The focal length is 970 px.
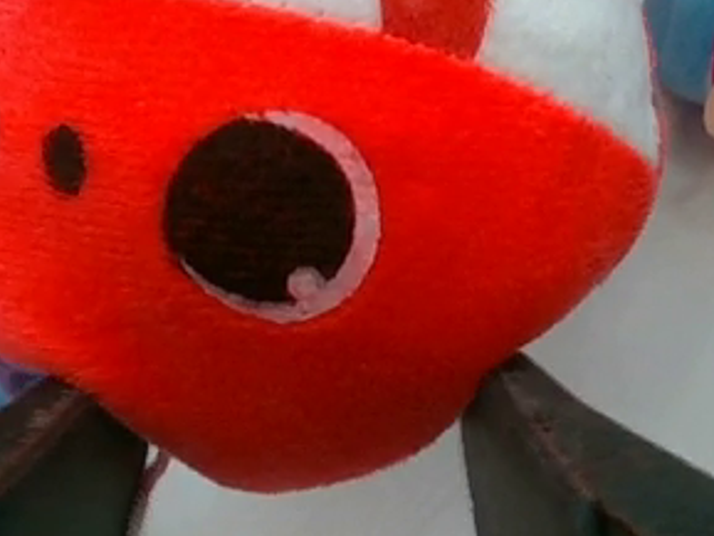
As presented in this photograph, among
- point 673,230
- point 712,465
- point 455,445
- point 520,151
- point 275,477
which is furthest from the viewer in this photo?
point 673,230

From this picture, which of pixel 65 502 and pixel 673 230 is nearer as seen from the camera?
pixel 65 502

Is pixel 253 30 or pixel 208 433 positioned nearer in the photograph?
pixel 253 30

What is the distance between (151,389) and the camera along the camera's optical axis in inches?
4.66

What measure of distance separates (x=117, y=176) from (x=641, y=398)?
11.68 inches

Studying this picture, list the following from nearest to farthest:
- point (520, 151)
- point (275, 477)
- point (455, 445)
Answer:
point (520, 151)
point (275, 477)
point (455, 445)

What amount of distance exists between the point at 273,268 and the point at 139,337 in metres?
0.018

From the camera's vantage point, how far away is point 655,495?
0.088 metres

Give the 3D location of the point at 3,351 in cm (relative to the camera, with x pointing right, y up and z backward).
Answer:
(-4.4, -1.0, -12.0)

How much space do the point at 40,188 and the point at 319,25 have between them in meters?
0.036

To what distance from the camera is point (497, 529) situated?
0.129 m

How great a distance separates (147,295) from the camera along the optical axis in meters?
0.111

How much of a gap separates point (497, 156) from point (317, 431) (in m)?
0.043

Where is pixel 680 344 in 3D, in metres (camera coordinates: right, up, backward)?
(0.126, -0.030, -0.378)

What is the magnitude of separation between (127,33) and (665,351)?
0.313 meters

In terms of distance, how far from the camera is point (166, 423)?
12.3 cm

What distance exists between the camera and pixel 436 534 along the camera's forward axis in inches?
13.14

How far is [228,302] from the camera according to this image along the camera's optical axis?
0.366ft

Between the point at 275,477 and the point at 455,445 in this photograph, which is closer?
the point at 275,477

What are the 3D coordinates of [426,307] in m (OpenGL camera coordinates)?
(0.008, -0.005, -0.116)

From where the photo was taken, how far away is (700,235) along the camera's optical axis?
406 mm

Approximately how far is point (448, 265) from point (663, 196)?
0.327 metres

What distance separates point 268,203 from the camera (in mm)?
108
